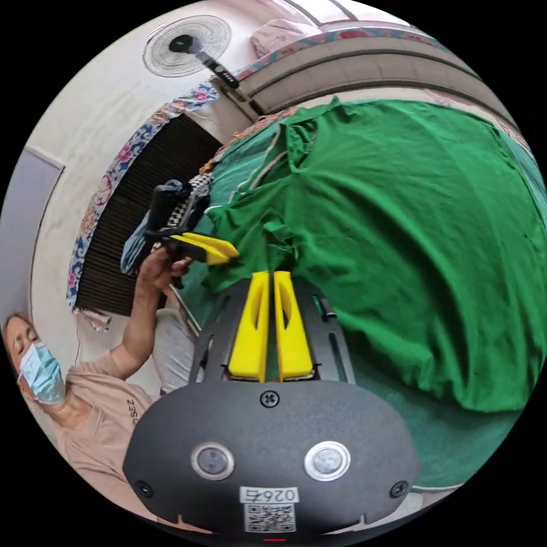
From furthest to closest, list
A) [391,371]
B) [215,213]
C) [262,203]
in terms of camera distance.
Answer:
1. [215,213]
2. [262,203]
3. [391,371]

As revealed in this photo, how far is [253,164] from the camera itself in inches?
22.92

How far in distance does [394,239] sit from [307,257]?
0.506 ft

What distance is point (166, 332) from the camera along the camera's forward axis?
460 mm

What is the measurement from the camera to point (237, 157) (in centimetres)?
73.4

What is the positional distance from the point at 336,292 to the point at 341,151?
1.155 feet

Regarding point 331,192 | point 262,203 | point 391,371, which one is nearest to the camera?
point 391,371

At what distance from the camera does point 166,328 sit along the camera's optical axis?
466 millimetres

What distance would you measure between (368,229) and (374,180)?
0.116m

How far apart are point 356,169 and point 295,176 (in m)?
0.146

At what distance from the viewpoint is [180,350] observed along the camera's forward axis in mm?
450

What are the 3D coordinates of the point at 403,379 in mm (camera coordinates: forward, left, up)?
(148, -176, -137)

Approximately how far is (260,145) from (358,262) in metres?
0.739

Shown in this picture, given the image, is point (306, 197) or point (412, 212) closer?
point (412, 212)

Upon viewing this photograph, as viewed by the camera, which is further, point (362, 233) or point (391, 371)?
point (362, 233)

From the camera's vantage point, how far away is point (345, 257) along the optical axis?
256mm

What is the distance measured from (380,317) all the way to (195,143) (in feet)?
5.163

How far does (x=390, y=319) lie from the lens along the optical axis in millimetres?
191

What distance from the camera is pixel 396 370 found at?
0.505ft

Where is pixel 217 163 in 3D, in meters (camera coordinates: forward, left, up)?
(0.869, 0.372, 0.763)

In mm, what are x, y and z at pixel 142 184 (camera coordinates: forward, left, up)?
(799, 931, 666)

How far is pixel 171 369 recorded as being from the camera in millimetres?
412

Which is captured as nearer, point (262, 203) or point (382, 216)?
point (382, 216)
